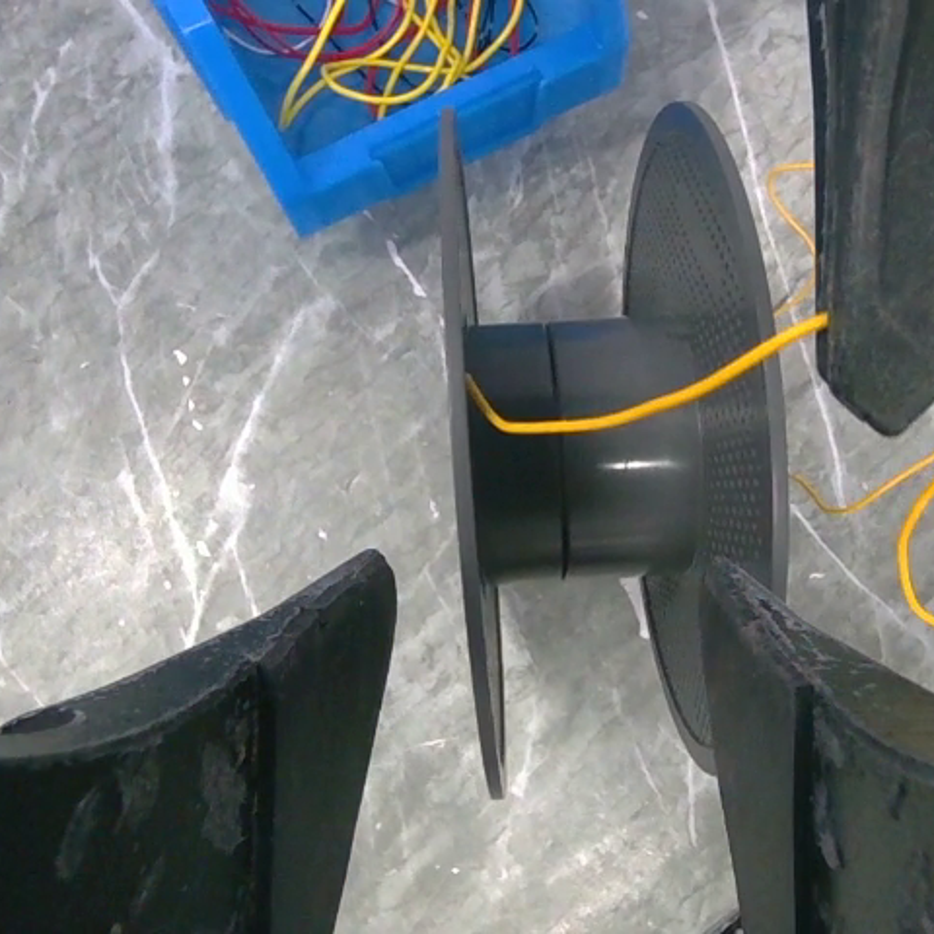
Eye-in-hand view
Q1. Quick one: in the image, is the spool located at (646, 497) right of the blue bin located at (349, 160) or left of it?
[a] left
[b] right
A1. [b] right

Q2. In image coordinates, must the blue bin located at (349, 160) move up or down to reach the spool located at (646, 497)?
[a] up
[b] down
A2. [b] down

